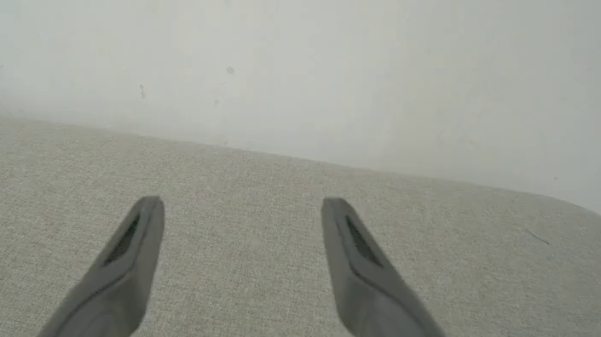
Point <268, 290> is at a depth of 283mm.
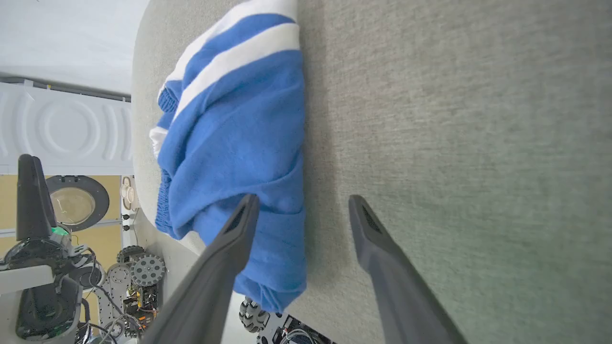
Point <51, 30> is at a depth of 758mm.
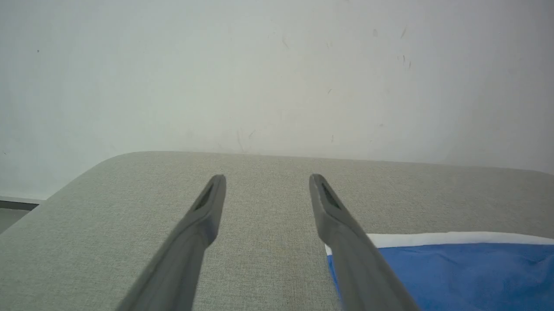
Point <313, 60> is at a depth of 502mm.
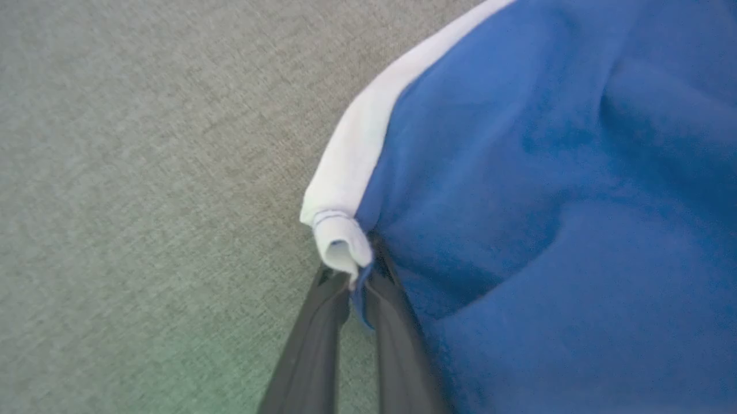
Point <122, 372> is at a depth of 83mm.
